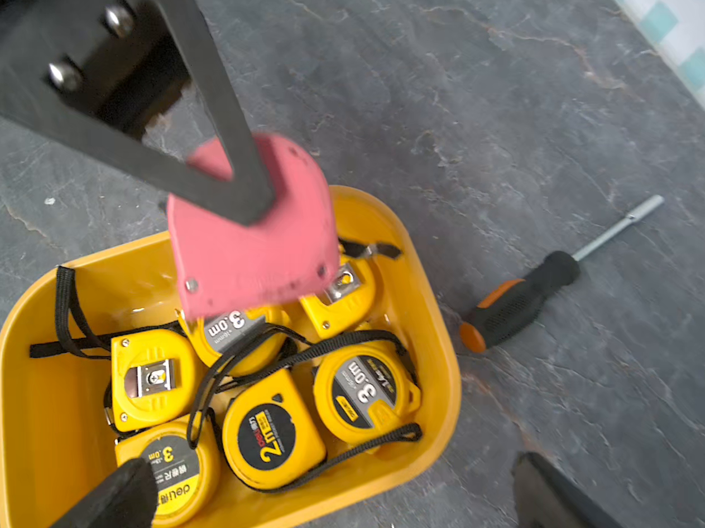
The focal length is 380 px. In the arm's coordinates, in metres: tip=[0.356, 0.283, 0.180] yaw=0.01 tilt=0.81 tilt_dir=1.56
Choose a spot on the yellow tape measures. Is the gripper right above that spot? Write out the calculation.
Yellow tape measures: at (271, 437)
Where the gripper would land: (327, 447)
Error right in the image ≈ -0.034 m
Error up in the image ≈ 0.005 m
Image right, in the arm's axes = (cos(yaw), sin(yaw)) = (cos(0.01), sin(0.01)) = (1.000, 0.010)
Image up, in the arm's axes = (-sin(yaw), cos(yaw)) = (-0.010, 1.000)
Move = error right × image right + error up × image up = -0.034 × (1.000, 0.010) + 0.005 × (-0.010, 1.000) = (-0.034, 0.005) m
Goal = tip + move = (0.356, 0.283) + (-0.034, 0.005) = (0.322, 0.288) m
Distance to move = √((-0.034)² + 0.005²) = 0.034 m
Lined up (within 0.02 m)? 0.034 ≥ 0.02, so no
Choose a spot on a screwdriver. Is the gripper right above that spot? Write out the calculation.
Screwdriver: at (514, 298)
Where the gripper would land: (327, 447)
Error right in the image ≈ 0.125 m
Error up in the image ≈ 0.089 m
Image right, in the arm's axes = (cos(yaw), sin(yaw)) = (cos(0.01), sin(0.01)) = (1.000, 0.010)
Image up, in the arm's axes = (-sin(yaw), cos(yaw)) = (-0.010, 1.000)
Move = error right × image right + error up × image up = 0.125 × (1.000, 0.010) + 0.089 × (-0.010, 1.000) = (0.124, 0.090) m
Goal = tip + move = (0.356, 0.283) + (0.124, 0.090) = (0.480, 0.373) m
Distance to move = √(0.124² + 0.090²) = 0.153 m
Lined up (within 0.02 m)? 0.153 ≥ 0.02, so no
